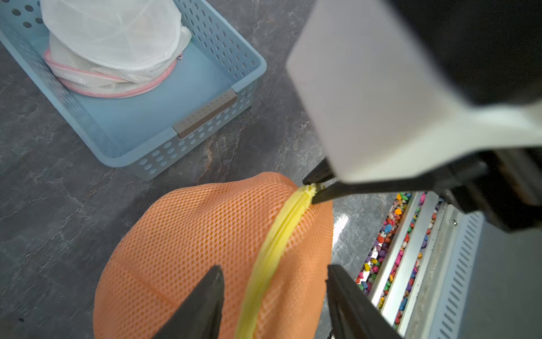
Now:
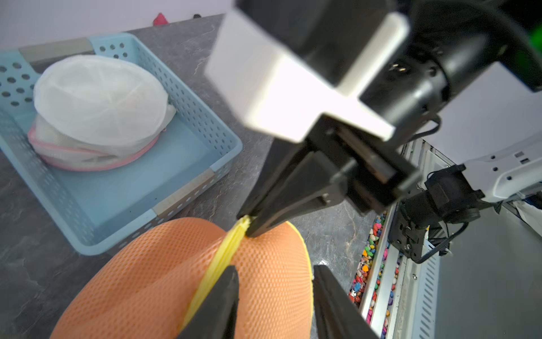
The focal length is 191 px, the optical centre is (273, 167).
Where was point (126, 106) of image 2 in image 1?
[137, 27]
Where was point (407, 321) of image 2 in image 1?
[441, 264]
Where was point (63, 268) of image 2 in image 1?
[97, 188]
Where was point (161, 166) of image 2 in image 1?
[180, 97]
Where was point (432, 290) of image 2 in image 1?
[474, 238]
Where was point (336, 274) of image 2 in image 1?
[366, 213]
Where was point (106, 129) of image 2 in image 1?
[119, 52]
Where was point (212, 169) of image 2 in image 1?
[233, 89]
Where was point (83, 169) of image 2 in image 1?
[103, 96]
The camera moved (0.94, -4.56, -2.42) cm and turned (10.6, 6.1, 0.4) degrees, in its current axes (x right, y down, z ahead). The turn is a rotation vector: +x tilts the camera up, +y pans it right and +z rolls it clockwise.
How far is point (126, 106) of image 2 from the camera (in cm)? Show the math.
Same point in image 1: (137, 27)
Lens distortion: small, but non-square pixels can throw off triangulation
Depth: about 31.7 cm
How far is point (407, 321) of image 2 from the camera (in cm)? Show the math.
Same point in image 1: (441, 264)
Lens distortion: small, but non-square pixels can throw off triangulation
Depth: about 32.1 cm
